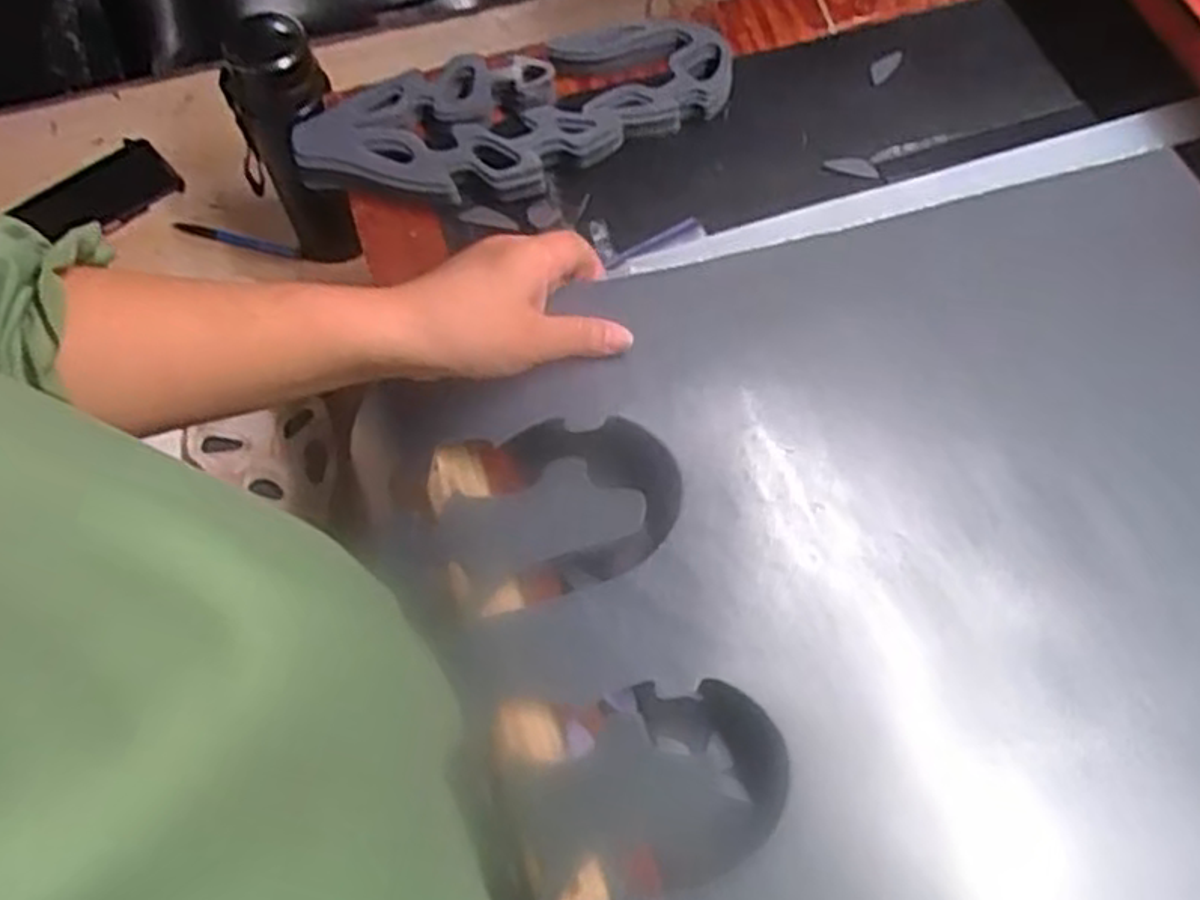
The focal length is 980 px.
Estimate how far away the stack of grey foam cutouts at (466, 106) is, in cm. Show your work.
Opposite edges: (295, 164), (734, 77)
Actual size: about 28.4 cm
Size in the image = sqrt((734 - 295)^2 + (164 - 77)^2) = 448 px
Distance = focal length * actual size / size in the image = 980 * 28.4 / 448 = 62.1 cm
